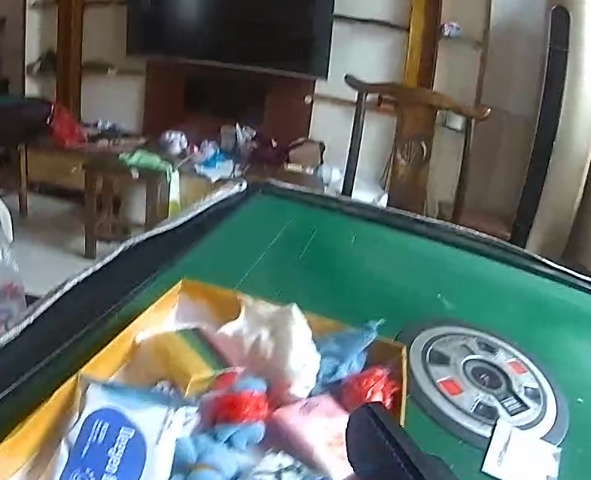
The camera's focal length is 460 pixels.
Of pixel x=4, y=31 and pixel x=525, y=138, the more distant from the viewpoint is pixel x=4, y=31.
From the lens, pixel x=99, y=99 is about 9.2 feet away.
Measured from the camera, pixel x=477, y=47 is 7.1 feet away.
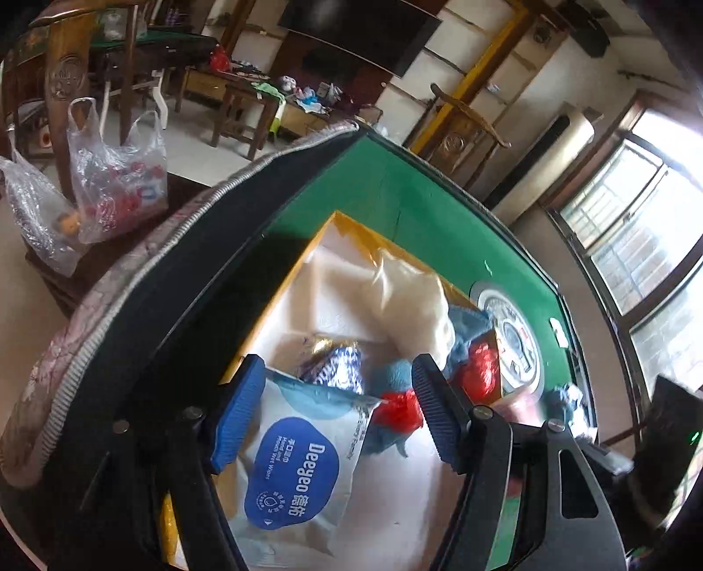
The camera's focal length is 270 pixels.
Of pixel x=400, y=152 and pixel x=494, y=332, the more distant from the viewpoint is pixel x=400, y=152.
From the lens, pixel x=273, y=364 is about 0.6 feet away.
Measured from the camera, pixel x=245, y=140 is 5.2 feet away.
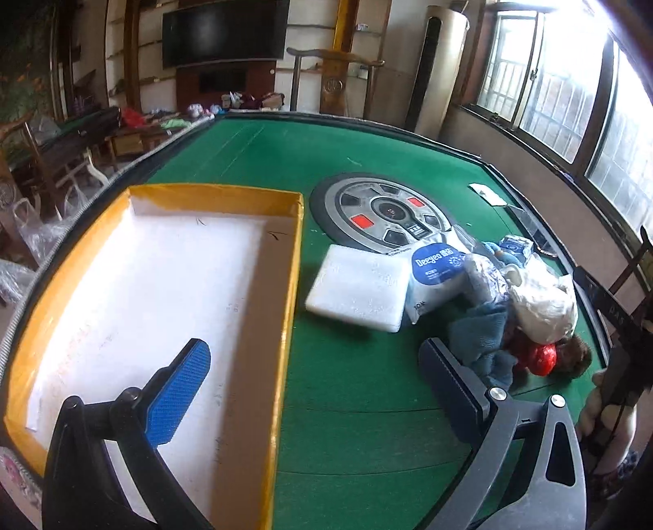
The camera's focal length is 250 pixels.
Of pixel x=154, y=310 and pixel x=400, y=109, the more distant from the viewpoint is pixel x=400, y=109.
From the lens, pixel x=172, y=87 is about 5.9 feet away.
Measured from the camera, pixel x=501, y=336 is 0.5 feet away.
